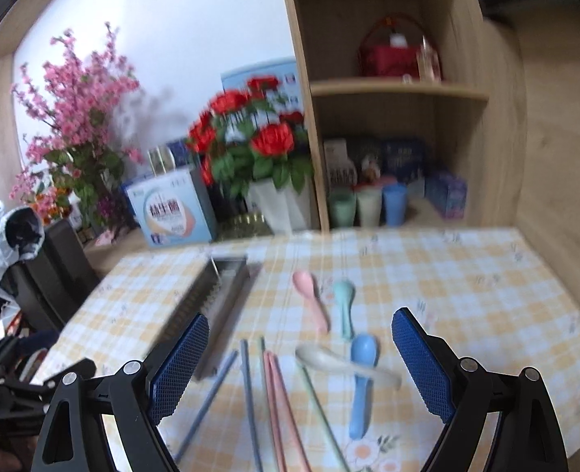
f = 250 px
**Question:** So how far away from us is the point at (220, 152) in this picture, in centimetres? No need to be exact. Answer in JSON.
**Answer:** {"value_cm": 49}

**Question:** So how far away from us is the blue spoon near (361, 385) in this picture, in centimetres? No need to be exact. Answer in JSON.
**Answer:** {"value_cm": 26}

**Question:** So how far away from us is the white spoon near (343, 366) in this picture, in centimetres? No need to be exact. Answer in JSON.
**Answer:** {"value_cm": 30}

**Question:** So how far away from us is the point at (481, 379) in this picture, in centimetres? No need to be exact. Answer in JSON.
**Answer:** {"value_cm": 5}

